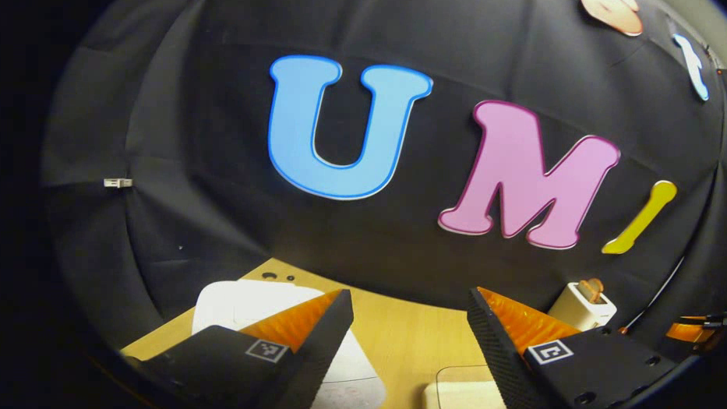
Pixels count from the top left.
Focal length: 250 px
Is the spot at (599, 167) or the spot at (573, 248) the nearer one?
The spot at (599, 167).
Now find how far the spot at (573, 248) is from the spot at (371, 353). I need it in inches.
22.2 inches.
Tell me the distance between the camera and the spot at (371, 353). I need it in inches.
18.4 inches.
the spot at (406, 290) vs the spot at (358, 225), which is further away
The spot at (406, 290).
What's the depth of the spot at (389, 207) in this frame? I need it in inches.
20.4 inches.
